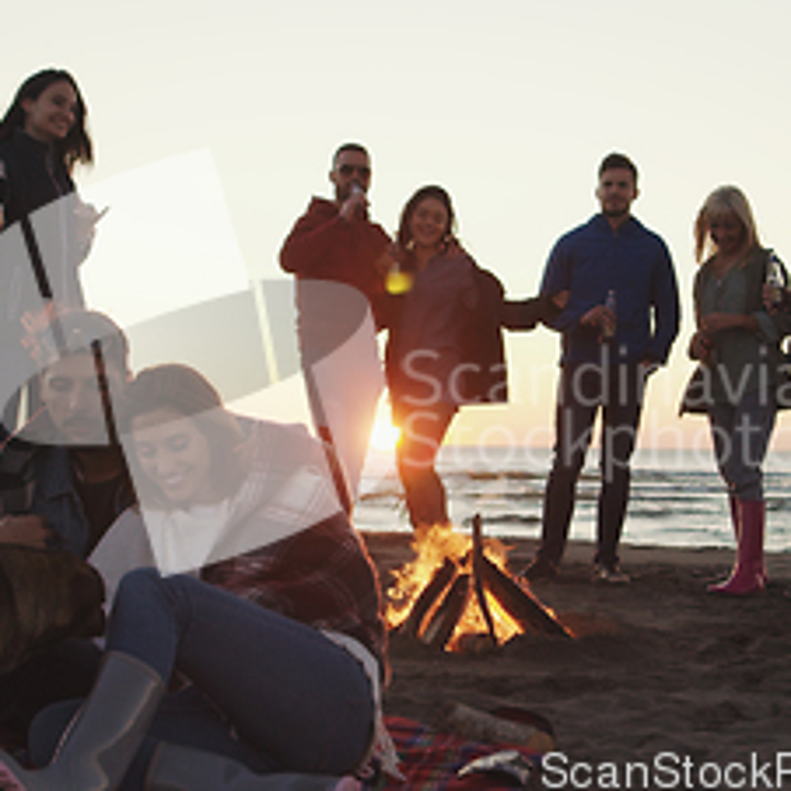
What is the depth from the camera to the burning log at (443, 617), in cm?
522.7
